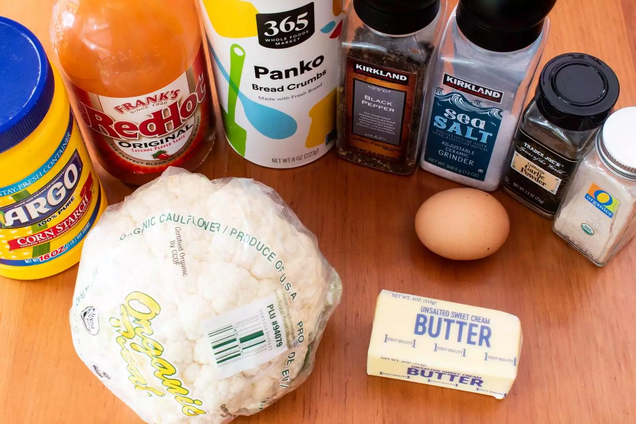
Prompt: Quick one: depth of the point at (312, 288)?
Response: 57.3 centimetres.

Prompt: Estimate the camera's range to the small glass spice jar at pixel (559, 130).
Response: 59.9 centimetres.

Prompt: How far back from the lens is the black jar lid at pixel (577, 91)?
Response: 58.6 centimetres.

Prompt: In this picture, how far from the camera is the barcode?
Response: 54.8 centimetres.

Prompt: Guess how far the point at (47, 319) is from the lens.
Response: 63.0 centimetres.

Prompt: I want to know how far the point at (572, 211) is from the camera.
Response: 62.6 centimetres.

